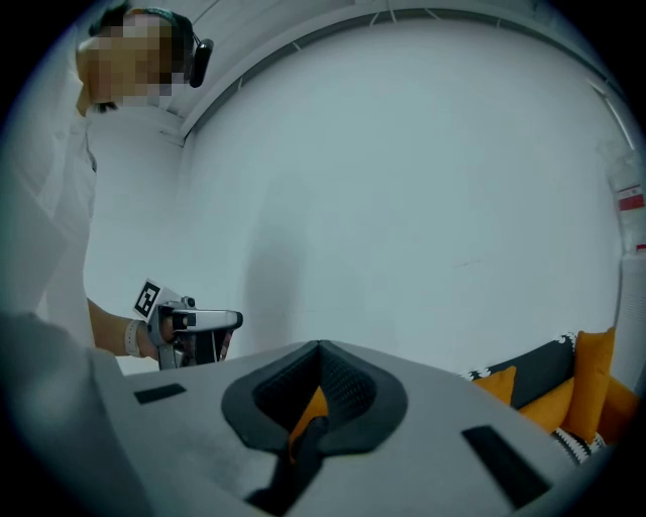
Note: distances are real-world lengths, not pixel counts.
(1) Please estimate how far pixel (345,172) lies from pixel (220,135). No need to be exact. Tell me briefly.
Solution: Around 46 in.
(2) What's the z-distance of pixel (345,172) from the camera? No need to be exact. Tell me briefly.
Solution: Roughly 19 in.
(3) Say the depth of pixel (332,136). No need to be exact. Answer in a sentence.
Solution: I'd say 19 in.
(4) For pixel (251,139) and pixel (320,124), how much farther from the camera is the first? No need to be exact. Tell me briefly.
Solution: 7 in more distance.
